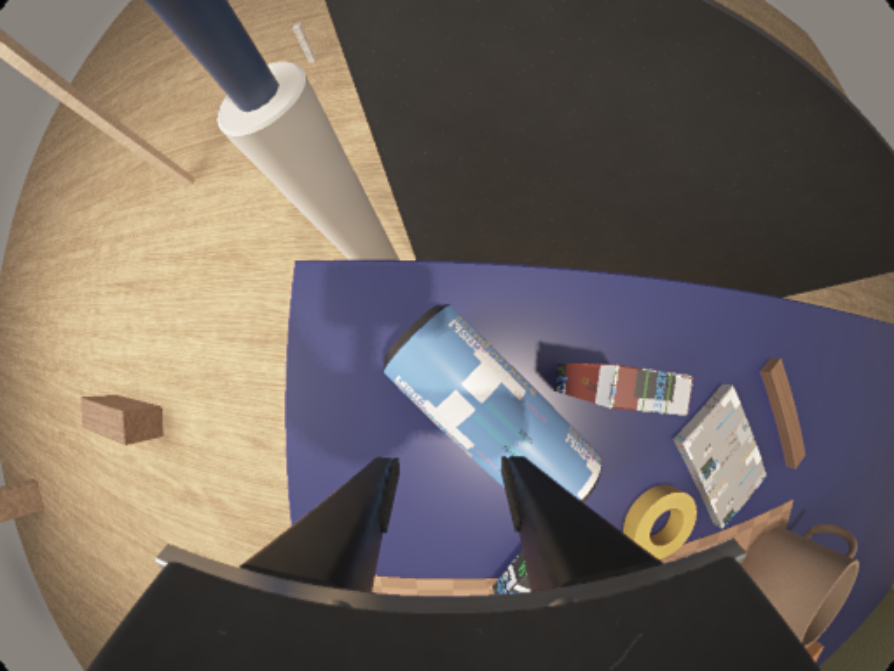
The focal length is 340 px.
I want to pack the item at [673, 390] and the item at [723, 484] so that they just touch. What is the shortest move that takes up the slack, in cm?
7
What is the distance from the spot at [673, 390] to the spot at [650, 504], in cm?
12
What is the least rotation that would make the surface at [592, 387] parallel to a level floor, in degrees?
90
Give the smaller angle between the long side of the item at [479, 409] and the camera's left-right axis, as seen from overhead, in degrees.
45
